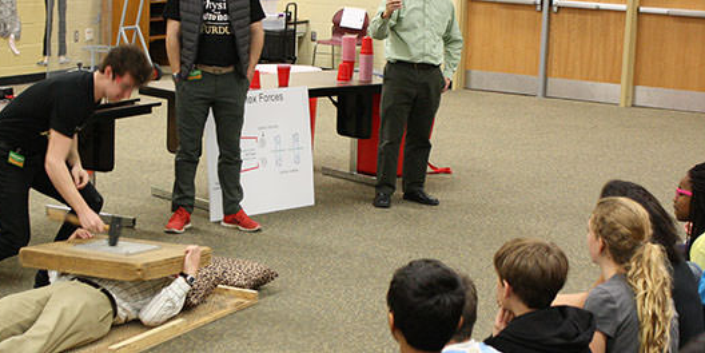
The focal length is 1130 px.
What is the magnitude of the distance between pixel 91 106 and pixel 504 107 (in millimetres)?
6723

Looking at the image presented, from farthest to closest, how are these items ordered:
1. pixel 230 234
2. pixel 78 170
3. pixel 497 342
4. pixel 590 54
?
pixel 590 54
pixel 230 234
pixel 78 170
pixel 497 342

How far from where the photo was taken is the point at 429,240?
613 cm

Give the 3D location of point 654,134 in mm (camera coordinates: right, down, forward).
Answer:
(2567, -357, 9617)

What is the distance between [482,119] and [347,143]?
6.03 ft

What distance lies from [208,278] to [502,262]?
2.40 metres

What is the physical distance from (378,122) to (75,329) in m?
3.72

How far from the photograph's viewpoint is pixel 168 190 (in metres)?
6.96

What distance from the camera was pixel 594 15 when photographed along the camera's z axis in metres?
11.2

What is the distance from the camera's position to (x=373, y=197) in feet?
23.4

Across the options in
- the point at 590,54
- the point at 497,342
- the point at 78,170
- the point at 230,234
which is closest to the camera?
the point at 497,342

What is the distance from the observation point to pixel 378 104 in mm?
7496

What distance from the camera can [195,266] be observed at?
445cm

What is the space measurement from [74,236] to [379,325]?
52.3 inches

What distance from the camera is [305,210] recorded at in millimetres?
6688

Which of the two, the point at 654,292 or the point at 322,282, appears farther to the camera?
the point at 322,282

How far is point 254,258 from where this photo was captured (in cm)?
565

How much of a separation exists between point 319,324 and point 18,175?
1431mm

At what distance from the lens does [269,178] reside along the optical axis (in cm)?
656

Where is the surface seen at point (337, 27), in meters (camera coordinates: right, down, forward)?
(-0.16, -1.57, 11.91)

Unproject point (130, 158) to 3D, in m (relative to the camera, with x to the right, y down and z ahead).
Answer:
(-1.58, -0.13, 8.02)

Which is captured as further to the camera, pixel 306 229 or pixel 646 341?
pixel 306 229

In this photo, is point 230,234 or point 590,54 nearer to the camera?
point 230,234
